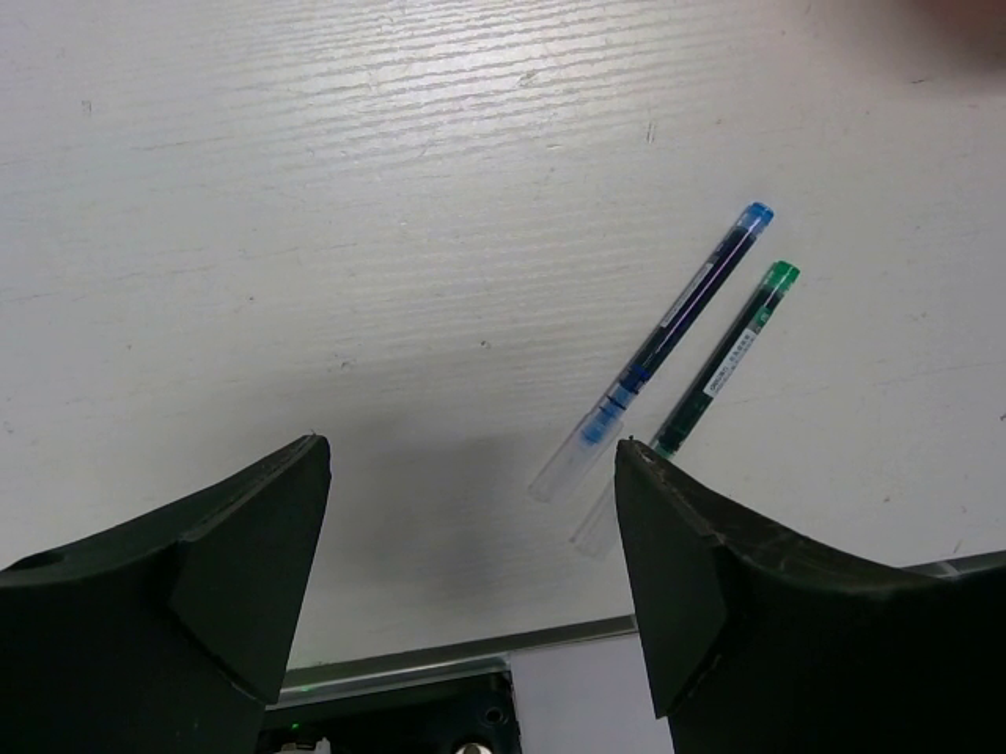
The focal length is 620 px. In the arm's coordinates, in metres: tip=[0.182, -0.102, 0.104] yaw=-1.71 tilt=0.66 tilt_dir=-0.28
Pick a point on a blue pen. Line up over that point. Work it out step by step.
Blue pen: pixel (599, 428)
Going straight down, the gripper lands at: (453, 370)
Error right in the picture ≈ 0.058 m
Error up in the picture ≈ -0.023 m
Picture right, in the arm's axes = (cos(yaw), sin(yaw)) = (cos(-1.71), sin(-1.71)) = (-0.139, -0.990)
Picture up, in the arm's axes = (-sin(yaw), cos(yaw)) = (0.990, -0.139)
Move = error right × picture right + error up × picture up = 0.058 × (-0.139, -0.990) + (-0.023) × (0.990, -0.139) = (-0.031, -0.054) m
Target = tip + move = (0.182, -0.102) + (-0.031, -0.054) = (0.151, -0.156) m
Length of the move = √((-0.031)² + (-0.054)²) = 0.062 m
Lined up already (within 0.02 m)? 0.062 ≥ 0.02, so no
